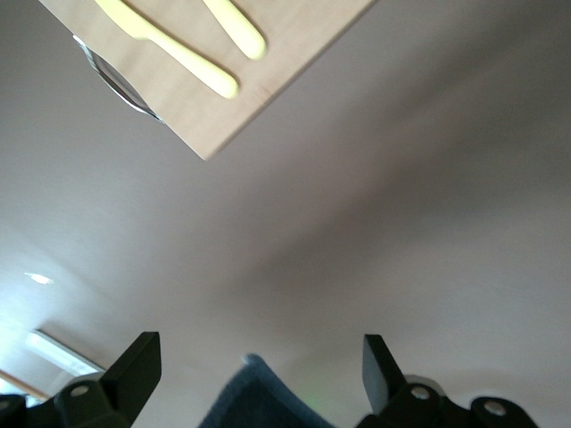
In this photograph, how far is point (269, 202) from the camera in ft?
1.38

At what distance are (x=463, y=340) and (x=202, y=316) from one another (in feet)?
1.35

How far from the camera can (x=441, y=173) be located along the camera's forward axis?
1.134 feet

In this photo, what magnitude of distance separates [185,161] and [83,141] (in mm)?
141

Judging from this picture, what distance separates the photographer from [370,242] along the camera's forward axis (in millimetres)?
416

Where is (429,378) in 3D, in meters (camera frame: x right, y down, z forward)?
(0.226, 0.260, 0.545)

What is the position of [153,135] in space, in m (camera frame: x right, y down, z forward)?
(-0.159, -0.094, 0.405)

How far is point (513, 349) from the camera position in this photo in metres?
0.46

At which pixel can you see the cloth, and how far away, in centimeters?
[259, 401], 14.8 centimeters

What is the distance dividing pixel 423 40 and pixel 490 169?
13.9 cm

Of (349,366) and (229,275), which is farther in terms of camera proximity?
(349,366)

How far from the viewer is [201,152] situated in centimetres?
39.5

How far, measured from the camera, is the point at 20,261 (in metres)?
0.65

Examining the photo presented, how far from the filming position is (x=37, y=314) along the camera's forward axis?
0.76 metres

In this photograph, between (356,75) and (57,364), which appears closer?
(356,75)

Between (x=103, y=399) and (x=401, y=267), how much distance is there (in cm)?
37.9

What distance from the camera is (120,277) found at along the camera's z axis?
1.947ft

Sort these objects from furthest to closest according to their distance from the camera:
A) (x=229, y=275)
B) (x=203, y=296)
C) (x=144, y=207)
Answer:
1. (x=203, y=296)
2. (x=229, y=275)
3. (x=144, y=207)
